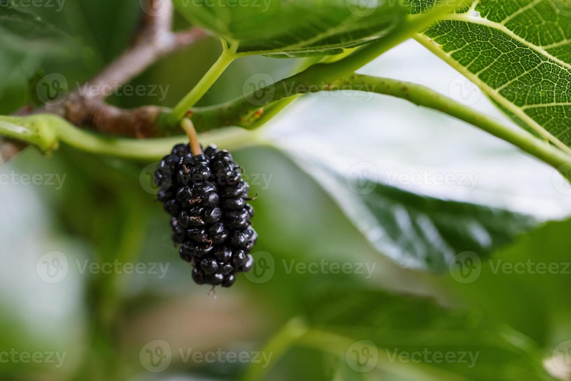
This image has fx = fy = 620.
Measured point to point, the leaf petiole at 202,86 and the ripe mulberry fruit at 208,212 are 2 cm apart.
